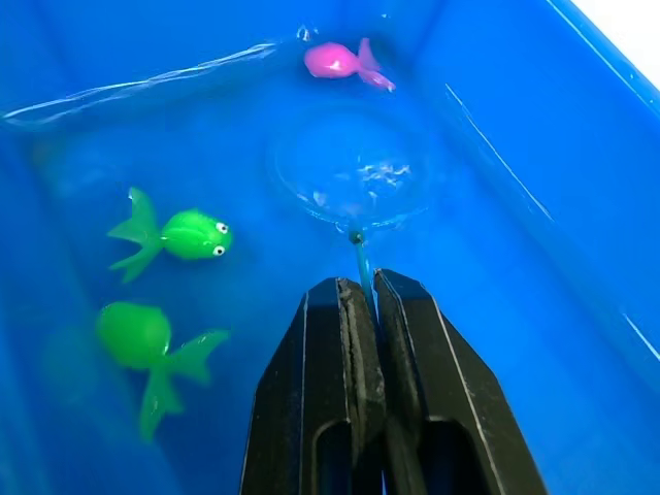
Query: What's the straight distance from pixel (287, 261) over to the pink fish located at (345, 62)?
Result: About 9 centimetres.
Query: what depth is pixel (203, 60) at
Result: About 16 centimetres.
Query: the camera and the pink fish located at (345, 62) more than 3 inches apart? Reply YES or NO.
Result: YES.
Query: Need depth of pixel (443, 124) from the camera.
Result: About 17 centimetres.
